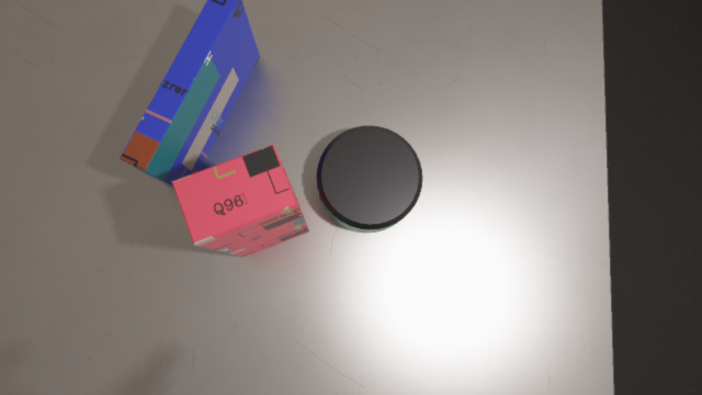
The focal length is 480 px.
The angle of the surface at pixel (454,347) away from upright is 90°.
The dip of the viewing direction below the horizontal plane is 80°.
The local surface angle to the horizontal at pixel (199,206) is 0°.
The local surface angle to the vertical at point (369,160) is 90°.
